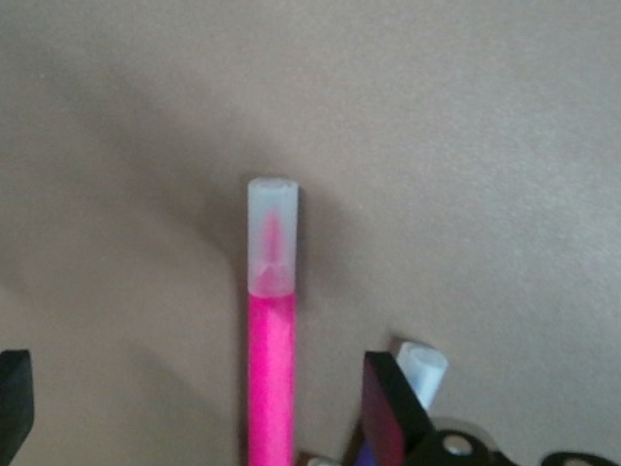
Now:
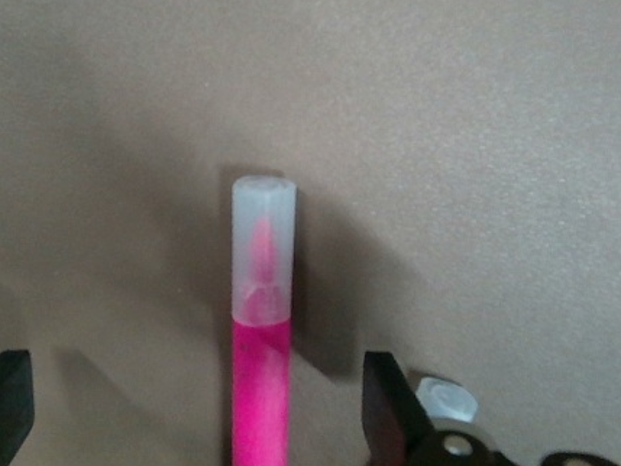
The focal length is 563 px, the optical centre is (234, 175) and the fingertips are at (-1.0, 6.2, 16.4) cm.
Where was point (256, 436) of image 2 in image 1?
[267, 394]
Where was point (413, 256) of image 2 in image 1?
[393, 243]
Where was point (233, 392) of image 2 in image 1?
[247, 354]
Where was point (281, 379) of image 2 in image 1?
[288, 342]
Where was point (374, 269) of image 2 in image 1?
[361, 253]
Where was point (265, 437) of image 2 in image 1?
[275, 395]
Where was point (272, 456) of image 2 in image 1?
[281, 411]
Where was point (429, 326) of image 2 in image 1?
[408, 299]
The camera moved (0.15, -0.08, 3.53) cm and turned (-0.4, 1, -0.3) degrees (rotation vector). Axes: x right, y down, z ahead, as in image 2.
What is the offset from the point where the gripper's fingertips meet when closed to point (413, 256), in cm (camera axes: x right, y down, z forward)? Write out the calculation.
Match in image 1: (393, 243)
Lens distortion: small
Without the rotation = (393, 243) rotated by (0.4, -1, 0.3) degrees = (382, 240)
Shift in x = 382 − 413 = -31 px
Pixels from centre = 382 − 234 = 148 px
Depth = (focal length × move right − pixels from centre × move ahead) ÷ shift = (563 × 0.15 − 148 × 3.53) ÷ (-31) = (84.45 − 522.44) ÷ (-31) = -437.99 ÷ (-31) = 14.1 cm
Right of the camera = (x − centre x) × depth ÷ focal length = (413 − 234) × 14.1 ÷ 563 = 4.5 cm
Down from the camera = (y − centre y) × depth ÷ focal length = (256 − 175) × 14.1 ÷ 563 = 2.0 cm
Offset = (right, down, depth) − fingertips = (4.5, 2.0, 14.1) − (-1.0, 6.2, 16.4) = (5.5, -4.2, -2.3) cm
If I closed now, would that point be between the fingertips? no
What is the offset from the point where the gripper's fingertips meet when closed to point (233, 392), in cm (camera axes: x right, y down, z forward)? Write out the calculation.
Match in image 1: (247, 354)
Lens distortion: small
Without the rotation = (247, 354) rotated by (0.4, -1, 0.3) degrees = (236, 350)
Shift in y = 350 − 392 = -42 px
Pixels from centre = 350 − 175 = 175 px
Depth = (focal length × move down − pixels from centre × move ahead) ÷ shift = (563 × (-0.08) − 175 × 3.53) ÷ (-42) = (-45.04 − 617.75) ÷ (-42) = -662.79 ÷ (-42) = 15.8 cm
Right of the camera = (x − centre x) × depth ÷ focal length = (233 − 234) × 15.8 ÷ 563 = 0.0 cm
Down from the camera = (y − centre y) × depth ÷ focal length = (392 − 175) × 15.8 ÷ 563 = 6.1 cm
Offset = (right, down, depth) − fingertips = (0.0, 6.1, 15.8) − (-1.0, 6.2, 16.4) = (1.0, -0.1, -0.6) cm
If I closed now, would that point be between the fingertips? yes
